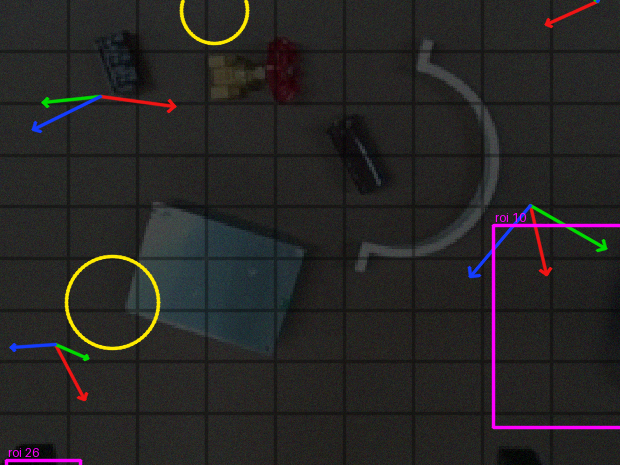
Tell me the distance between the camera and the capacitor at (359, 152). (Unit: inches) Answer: 24.0 inches
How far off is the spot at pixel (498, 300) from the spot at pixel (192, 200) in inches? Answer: 11.1 inches
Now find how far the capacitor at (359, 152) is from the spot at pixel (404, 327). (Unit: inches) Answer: 6.5 inches
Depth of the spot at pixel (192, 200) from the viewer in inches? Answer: 25.4 inches
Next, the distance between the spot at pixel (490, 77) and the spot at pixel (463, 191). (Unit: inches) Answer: 3.8 inches
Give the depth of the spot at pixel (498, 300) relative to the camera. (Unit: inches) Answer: 25.8 inches
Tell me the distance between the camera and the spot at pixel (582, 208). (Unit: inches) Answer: 24.9 inches
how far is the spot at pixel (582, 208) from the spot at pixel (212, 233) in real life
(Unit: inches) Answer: 12.4 inches
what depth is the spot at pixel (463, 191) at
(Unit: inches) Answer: 24.9 inches
